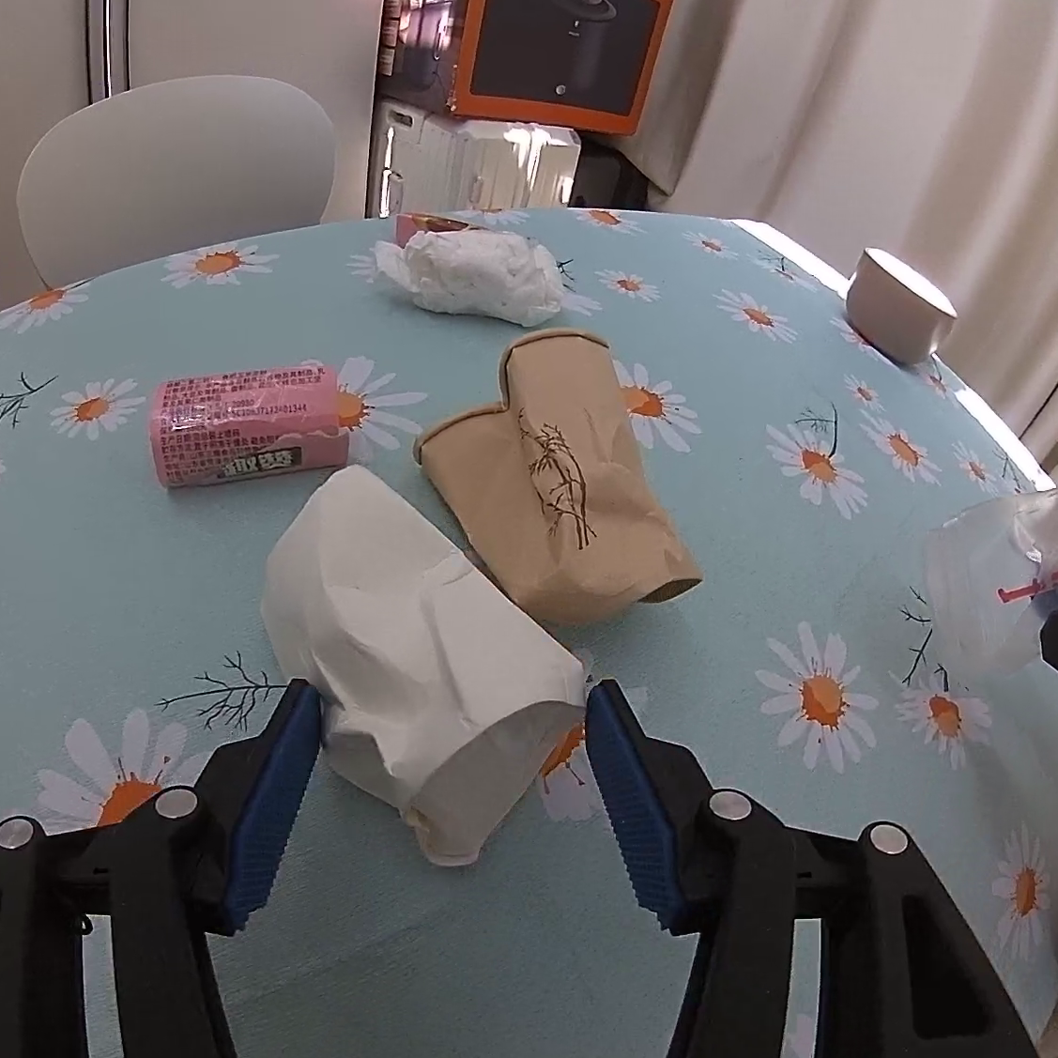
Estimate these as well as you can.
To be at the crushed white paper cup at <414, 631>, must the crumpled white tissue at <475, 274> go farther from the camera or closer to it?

closer

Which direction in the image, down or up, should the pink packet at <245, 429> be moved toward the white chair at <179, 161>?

up

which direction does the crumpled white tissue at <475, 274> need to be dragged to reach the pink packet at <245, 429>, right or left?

left

